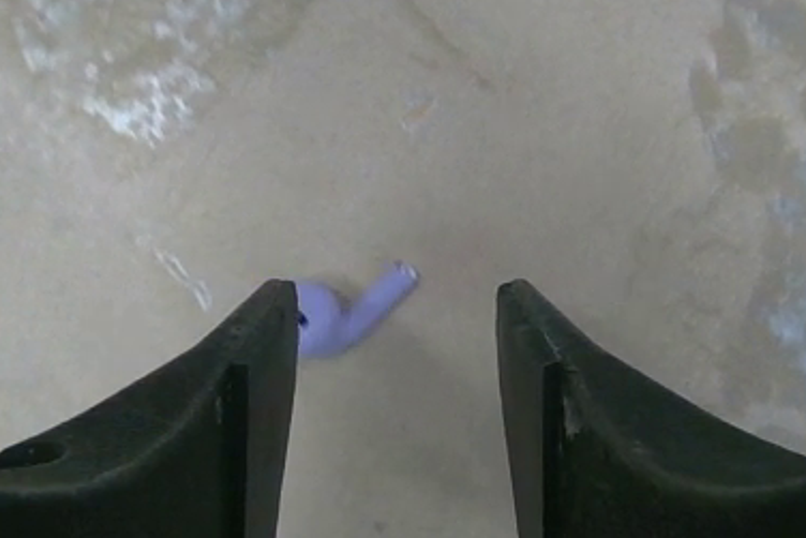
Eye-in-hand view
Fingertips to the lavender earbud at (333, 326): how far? approximately 34 mm
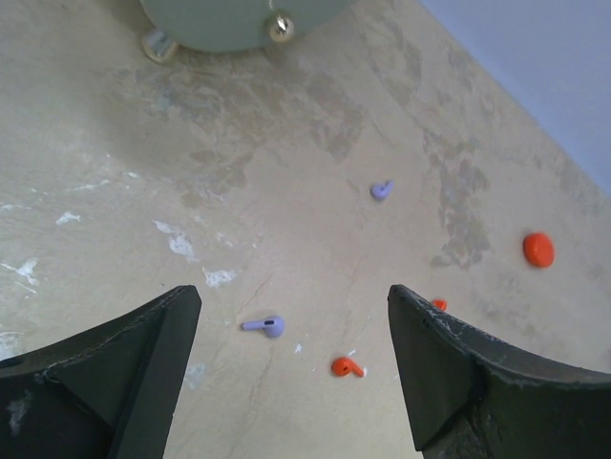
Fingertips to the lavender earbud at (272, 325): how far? approximately 142 mm
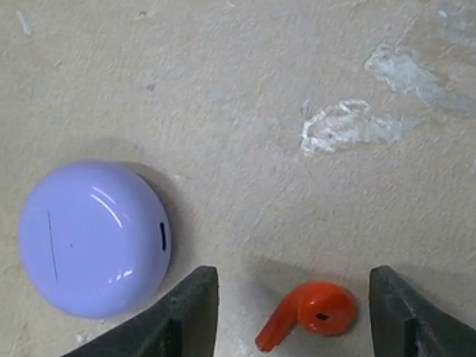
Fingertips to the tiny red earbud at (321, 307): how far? approximately 11 mm
